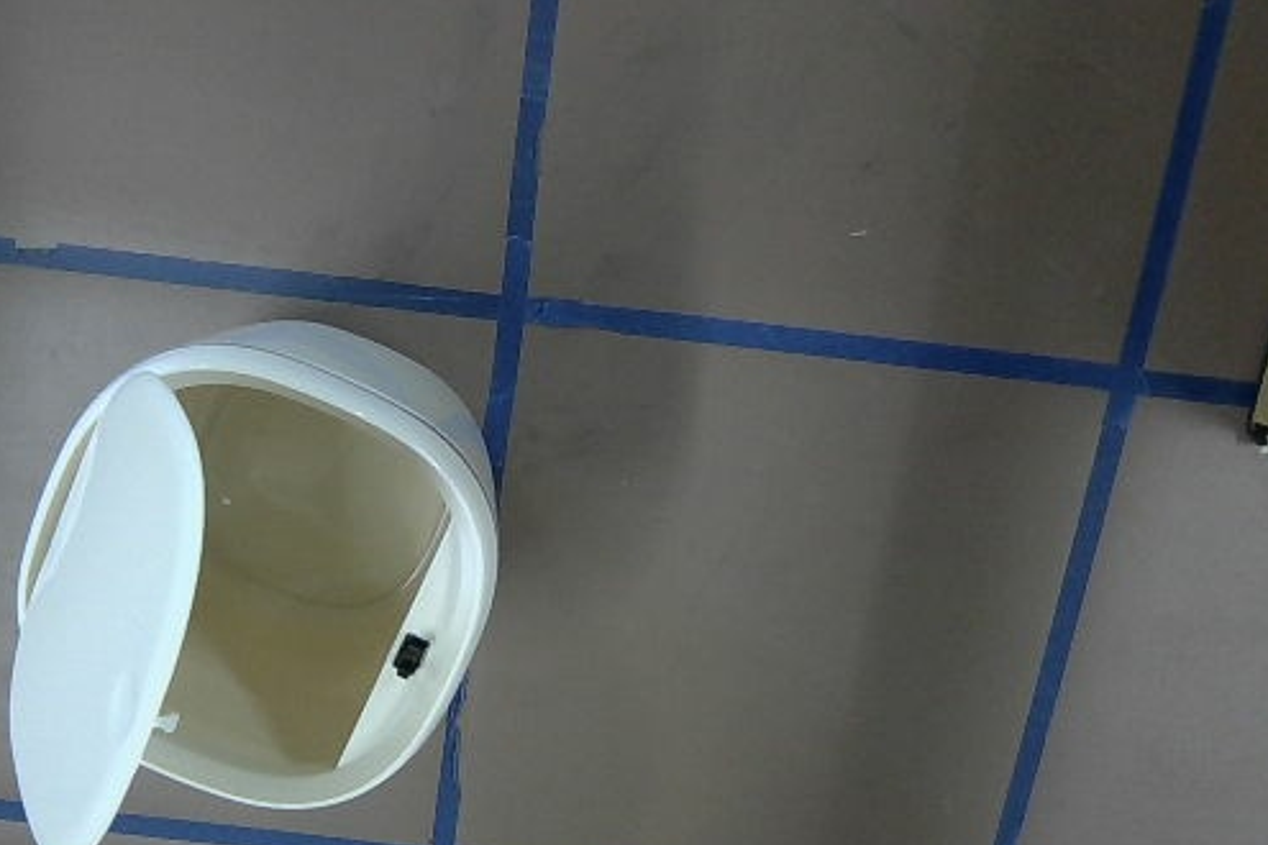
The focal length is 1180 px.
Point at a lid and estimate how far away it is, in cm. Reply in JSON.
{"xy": [103, 628], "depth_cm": 28.9}
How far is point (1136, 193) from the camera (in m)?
0.433
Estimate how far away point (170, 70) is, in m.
0.430
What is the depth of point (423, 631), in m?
0.345
